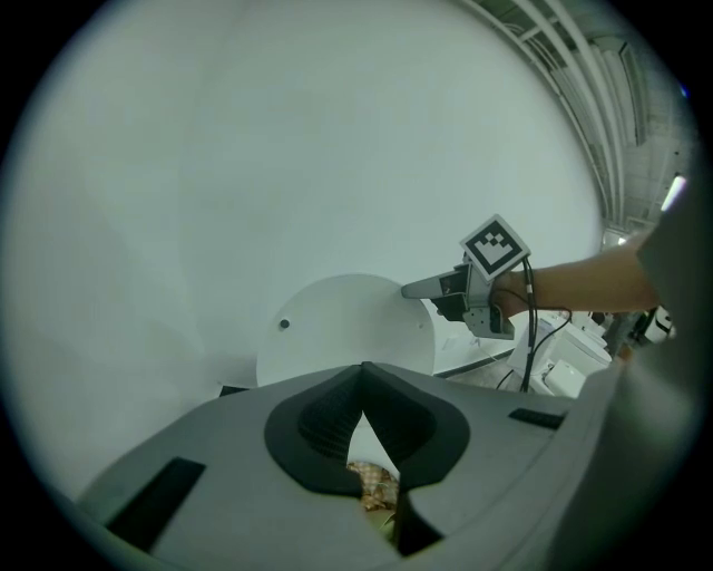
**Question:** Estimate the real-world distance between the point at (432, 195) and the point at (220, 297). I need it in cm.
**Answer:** It's about 80.2 cm.

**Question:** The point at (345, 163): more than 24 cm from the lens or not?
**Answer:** Yep

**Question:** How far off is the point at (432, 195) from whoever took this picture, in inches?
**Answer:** It's about 19.9 in away.

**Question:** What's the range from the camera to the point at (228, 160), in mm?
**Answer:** About 341 mm.

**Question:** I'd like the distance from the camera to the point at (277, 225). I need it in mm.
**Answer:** It's roughly 449 mm from the lens.

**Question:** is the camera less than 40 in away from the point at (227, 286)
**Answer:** Yep

